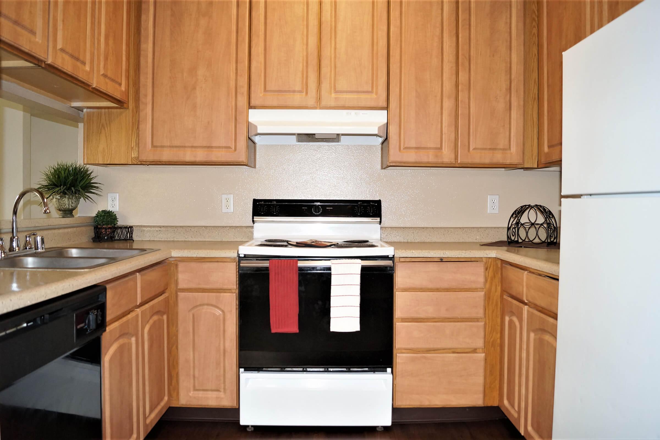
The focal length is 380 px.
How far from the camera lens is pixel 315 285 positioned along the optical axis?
1839 mm

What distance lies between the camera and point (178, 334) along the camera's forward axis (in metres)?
1.86

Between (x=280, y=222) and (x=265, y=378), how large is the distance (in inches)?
35.4

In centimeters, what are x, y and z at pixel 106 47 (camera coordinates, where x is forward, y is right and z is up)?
(183, -108, 83)

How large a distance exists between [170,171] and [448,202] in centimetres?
178

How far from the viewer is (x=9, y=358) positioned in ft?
2.83

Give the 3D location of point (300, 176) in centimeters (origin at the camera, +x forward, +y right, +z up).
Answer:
(240, -19, 28)

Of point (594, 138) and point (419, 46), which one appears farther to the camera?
point (419, 46)

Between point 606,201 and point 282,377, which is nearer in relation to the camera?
point 606,201

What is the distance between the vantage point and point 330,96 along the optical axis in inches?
82.6

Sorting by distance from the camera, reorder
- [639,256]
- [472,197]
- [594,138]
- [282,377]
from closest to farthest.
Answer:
[639,256] < [594,138] < [282,377] < [472,197]

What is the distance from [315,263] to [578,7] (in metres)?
1.66

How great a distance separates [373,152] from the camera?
7.86ft

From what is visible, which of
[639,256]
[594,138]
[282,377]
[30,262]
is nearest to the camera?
[639,256]

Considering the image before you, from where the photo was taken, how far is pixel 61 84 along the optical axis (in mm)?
1728

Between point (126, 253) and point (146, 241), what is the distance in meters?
0.51

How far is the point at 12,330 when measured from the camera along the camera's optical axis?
880 mm

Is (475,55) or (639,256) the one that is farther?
(475,55)

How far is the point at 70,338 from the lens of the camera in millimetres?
1082

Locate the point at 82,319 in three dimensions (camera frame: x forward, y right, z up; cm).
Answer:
(114, -75, -30)

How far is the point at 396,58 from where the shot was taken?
2.09 metres

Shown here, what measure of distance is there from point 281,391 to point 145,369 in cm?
62

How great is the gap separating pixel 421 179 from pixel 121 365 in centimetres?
187
